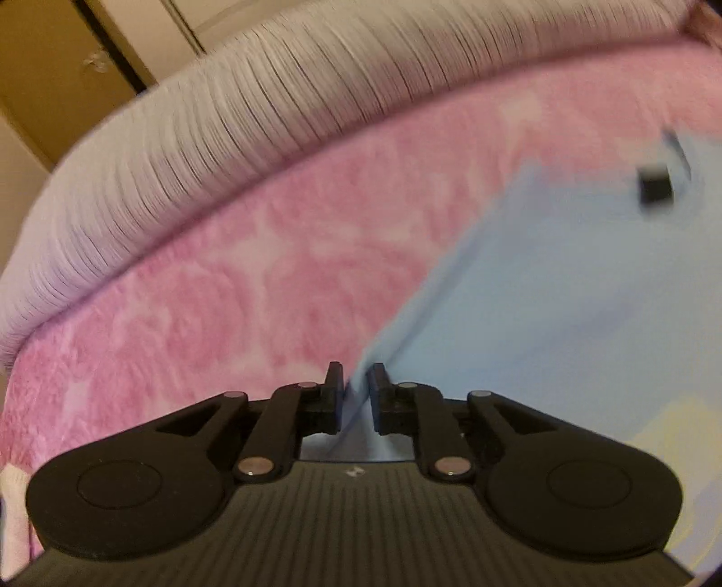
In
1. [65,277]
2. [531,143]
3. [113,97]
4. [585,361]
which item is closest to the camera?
[585,361]

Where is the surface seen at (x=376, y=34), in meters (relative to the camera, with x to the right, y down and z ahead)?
(0.021, -0.241, 0.251)

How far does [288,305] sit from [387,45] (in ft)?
0.817

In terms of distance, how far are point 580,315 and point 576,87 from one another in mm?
279

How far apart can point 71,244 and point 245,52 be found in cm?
30.4

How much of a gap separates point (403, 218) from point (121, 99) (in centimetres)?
157.0

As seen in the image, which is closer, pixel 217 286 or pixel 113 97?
pixel 217 286

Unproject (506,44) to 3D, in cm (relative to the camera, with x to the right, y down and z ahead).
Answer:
(15.5, -24.9, 25.0)

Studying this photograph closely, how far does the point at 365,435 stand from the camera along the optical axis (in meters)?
0.149

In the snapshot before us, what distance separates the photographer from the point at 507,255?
18.1cm

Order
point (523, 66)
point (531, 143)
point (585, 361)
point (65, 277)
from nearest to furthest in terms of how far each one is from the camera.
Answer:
point (585, 361) → point (531, 143) → point (523, 66) → point (65, 277)

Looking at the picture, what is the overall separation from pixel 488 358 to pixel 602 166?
6.93 inches

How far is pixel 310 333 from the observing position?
0.660ft

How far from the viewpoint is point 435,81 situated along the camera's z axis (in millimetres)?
273

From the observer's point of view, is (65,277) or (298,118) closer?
(298,118)

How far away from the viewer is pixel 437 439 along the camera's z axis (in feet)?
0.236

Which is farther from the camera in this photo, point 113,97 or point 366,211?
point 113,97

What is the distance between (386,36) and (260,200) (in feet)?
0.656

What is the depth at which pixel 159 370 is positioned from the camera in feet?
0.763

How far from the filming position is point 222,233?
0.302 m

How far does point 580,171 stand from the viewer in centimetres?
19.4

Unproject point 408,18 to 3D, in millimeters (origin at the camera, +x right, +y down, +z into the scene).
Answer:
(53, -263, 247)

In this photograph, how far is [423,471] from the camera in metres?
0.061
